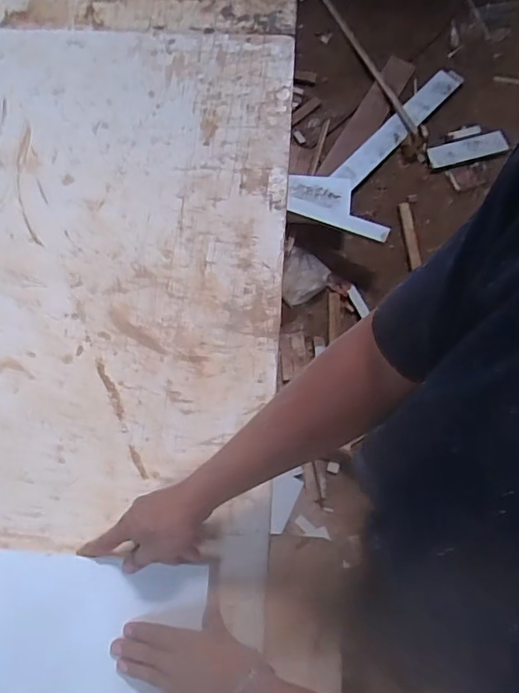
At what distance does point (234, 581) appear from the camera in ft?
1.954

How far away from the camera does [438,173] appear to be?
1588 mm

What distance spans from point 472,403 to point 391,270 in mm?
1241

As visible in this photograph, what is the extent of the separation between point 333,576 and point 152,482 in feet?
0.788

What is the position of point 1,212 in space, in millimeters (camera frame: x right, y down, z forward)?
(-375, -195, 726)

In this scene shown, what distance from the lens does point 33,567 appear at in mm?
595

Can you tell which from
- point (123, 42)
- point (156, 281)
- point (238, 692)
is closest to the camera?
point (238, 692)

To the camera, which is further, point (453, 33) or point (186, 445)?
point (453, 33)

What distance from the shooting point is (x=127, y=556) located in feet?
1.915

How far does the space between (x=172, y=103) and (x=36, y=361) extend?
436mm

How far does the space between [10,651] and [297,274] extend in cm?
111.4

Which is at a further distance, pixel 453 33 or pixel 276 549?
pixel 453 33

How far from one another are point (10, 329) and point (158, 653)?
1.424 ft

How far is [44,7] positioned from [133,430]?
72.9cm

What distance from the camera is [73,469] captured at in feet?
2.076

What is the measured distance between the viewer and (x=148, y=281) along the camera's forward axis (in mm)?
691

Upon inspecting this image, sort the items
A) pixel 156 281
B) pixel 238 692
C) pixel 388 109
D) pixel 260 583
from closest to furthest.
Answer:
pixel 238 692, pixel 260 583, pixel 156 281, pixel 388 109

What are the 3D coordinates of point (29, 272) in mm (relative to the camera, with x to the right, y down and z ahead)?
(-322, -104, 702)

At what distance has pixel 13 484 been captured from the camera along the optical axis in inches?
24.77

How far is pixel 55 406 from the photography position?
2.145ft

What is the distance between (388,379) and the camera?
45.0cm

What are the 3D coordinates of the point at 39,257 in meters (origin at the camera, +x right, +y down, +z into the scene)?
(-0.309, -0.126, 0.707)

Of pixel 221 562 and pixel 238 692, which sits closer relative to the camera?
pixel 238 692
